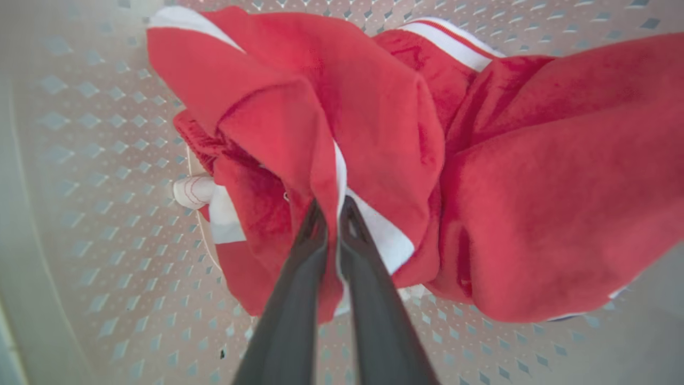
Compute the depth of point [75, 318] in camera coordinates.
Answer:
9.1 centimetres.
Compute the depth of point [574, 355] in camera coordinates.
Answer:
13.9 centimetres.
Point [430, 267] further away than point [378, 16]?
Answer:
No.
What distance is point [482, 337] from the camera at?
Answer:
16.6 centimetres.
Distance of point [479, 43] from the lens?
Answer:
14.9 centimetres.
